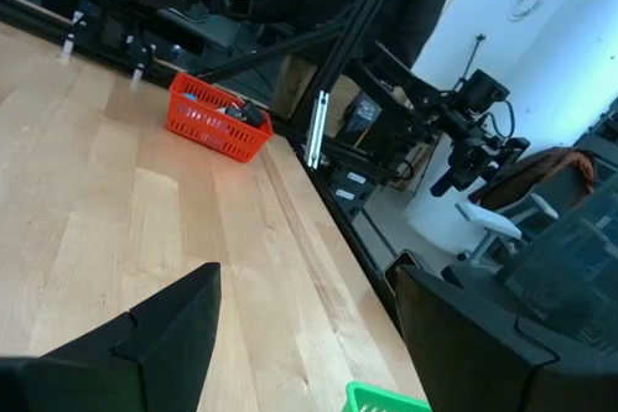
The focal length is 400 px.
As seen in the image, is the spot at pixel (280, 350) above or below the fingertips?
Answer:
below
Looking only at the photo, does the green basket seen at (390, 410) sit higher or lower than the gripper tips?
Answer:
lower
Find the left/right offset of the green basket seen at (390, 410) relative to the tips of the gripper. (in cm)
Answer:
right 6.4
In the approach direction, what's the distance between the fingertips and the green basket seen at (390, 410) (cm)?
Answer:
9.2
